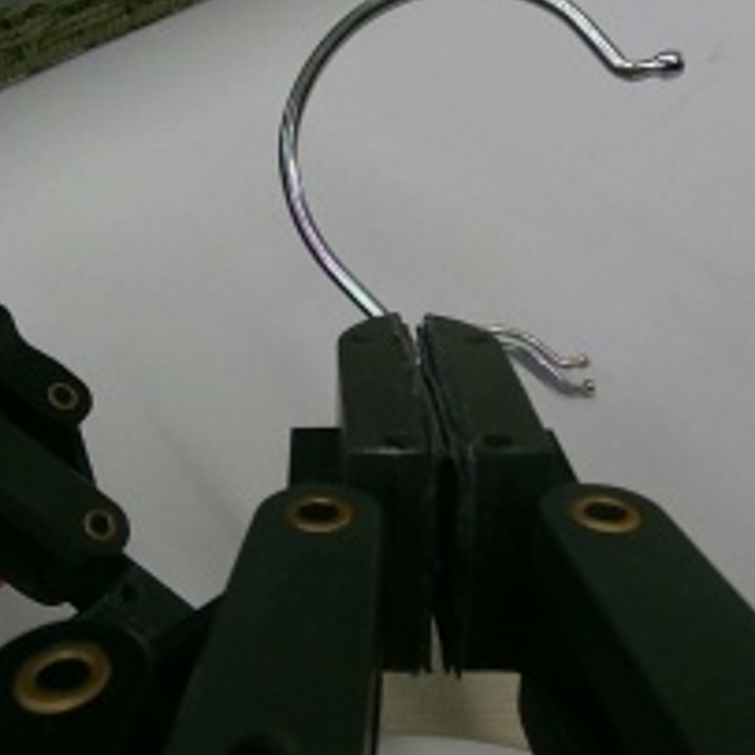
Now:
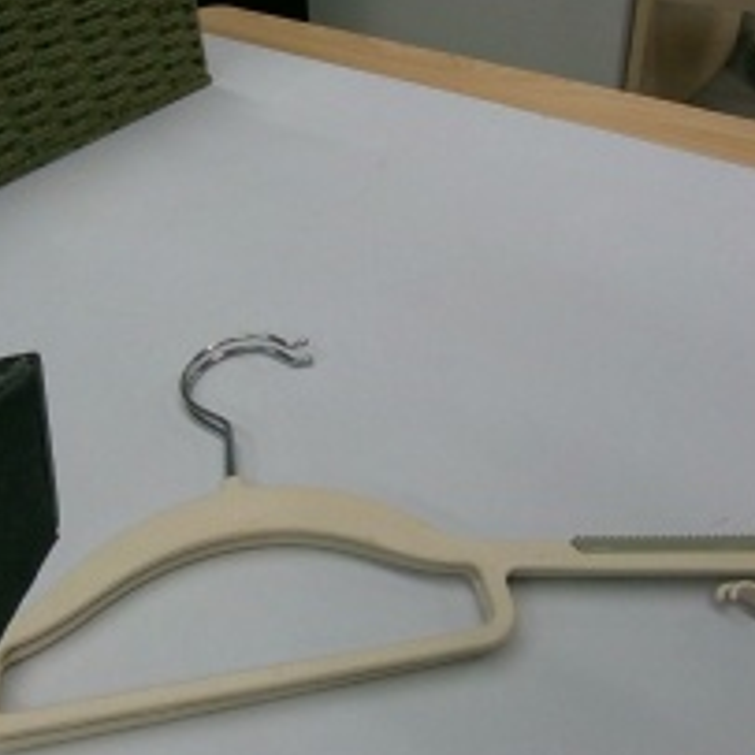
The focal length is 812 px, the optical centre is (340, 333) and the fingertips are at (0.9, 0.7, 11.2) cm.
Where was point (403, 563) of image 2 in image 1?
out of view
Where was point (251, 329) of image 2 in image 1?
[511, 319]
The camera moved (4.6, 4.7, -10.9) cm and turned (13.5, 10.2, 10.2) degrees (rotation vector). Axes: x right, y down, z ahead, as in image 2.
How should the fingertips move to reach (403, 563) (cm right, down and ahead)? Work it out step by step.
In image 1: out of view, so can't triangulate
Depth ≈ 25.2 cm
Right of the camera = (x - centre x) · depth / focal length = (403 - 340) · 25.2 / 812 = 2.0 cm
Down from the camera = (y - centre y) · depth / focal length = (563 - 333) · 25.2 / 812 = 7.1 cm
From the fingertips = (right, down, depth) - fingertips = (2.0, 7.1, 25.2) - (0.9, 0.7, 11.2) = (1.1, 6.4, 14.0) cm
Between the fingers? no
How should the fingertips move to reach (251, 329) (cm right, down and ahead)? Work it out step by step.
In image 1: (511, 319)
Lens distortion: small
With the camera's turn undone = (511, 319) rotated by (-13.5, -10.2, -10.2) degrees = (378, 493)
Disparity in y = 493 - 329 = 164 px
Pixels from centre = 493 - 333 = 160 px
Depth = (focal length · move down - pixels from centre · move ahead) / disparity = (812 · 4.7 - 160 · (-10.9)) / 164 = (3816.4 - (-1744)) / 164 = 5560.4 / 164 = 33.9 cm
Right of the camera = (x - centre x) · depth / focal length = (251 - 340) · 33.9 / 812 = -3.7 cm
Down from the camera = (y - centre y) · depth / focal length = (329 - 333) · 33.9 / 812 = -0.2 cm
From the fingertips = (right, down, depth) - fingertips = (-3.7, -0.2, 33.9) - (0.9, 0.7, 11.2) = (-4.6, -0.9, 22.7) cm
Between the fingers? no
